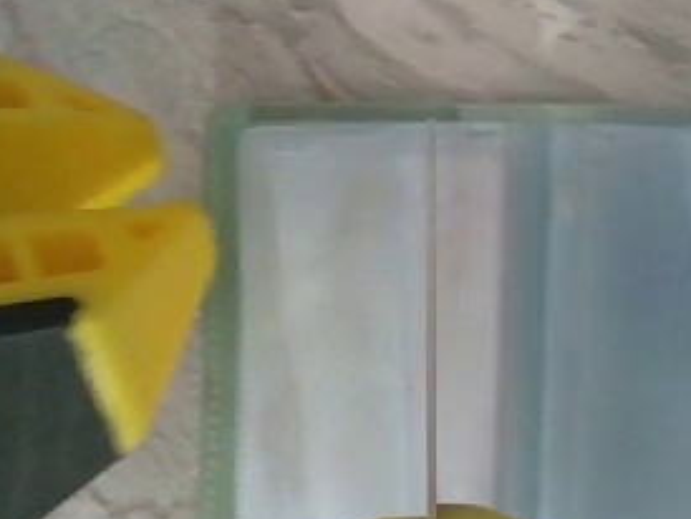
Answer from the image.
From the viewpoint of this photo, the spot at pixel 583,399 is 0.162 metres away.
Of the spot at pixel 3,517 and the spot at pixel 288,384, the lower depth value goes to the spot at pixel 3,517.
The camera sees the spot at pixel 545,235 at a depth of 0.166 metres.
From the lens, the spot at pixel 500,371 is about 0.172 metres away.
